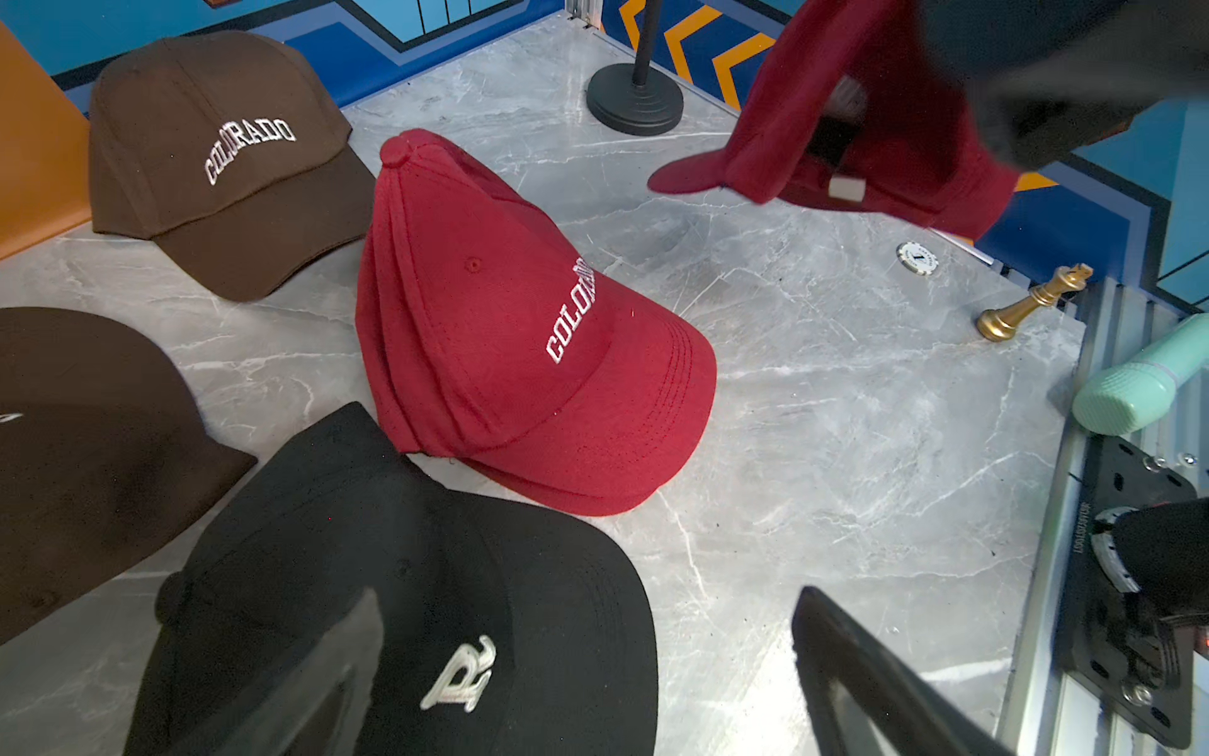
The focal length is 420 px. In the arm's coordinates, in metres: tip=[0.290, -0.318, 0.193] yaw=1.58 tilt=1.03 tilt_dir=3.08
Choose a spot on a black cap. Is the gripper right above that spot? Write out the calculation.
Black cap: pixel (518, 628)
Spot straight below the gripper: (558, 633)
Gap right in the image ≈ -0.022 m
Gap up in the image ≈ 0.002 m
Image right, in the arm's axes = (cos(yaw), sin(yaw)) = (cos(1.58), sin(1.58)) = (-0.009, 1.000)
Image up, in the arm's axes = (-sin(yaw), cos(yaw)) = (-1.000, -0.009)
Move = gap right × image right + gap up × image up = -0.022 × (-0.009, 1.000) + 0.002 × (-1.000, -0.009) = (-0.002, -0.022) m
New position = tip + move = (0.290, -0.318) + (-0.002, -0.022) = (0.288, -0.340) m
Length of the move = √((-0.002)² + (-0.022)²) = 0.022 m
Lined up (within 0.02 m)? 0.022 ≥ 0.02, so no
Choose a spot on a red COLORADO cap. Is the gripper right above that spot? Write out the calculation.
Red COLORADO cap: pixel (535, 373)
Spot straight below the gripper: (558, 633)
Gap right in the image ≈ -0.021 m
Gap up in the image ≈ 0.118 m
Image right, in the arm's axes = (cos(yaw), sin(yaw)) = (cos(1.58), sin(1.58)) = (-0.009, 1.000)
Image up, in the arm's axes = (-sin(yaw), cos(yaw)) = (-1.000, -0.009)
Move = gap right × image right + gap up × image up = -0.021 × (-0.009, 1.000) + 0.118 × (-1.000, -0.009) = (-0.118, -0.022) m
New position = tip + move = (0.290, -0.318) + (-0.118, -0.022) = (0.172, -0.340) m
Length of the move = √((-0.118)² + (-0.022)²) = 0.120 m
Lined up (within 0.02 m)? 0.120 ≥ 0.02, so no
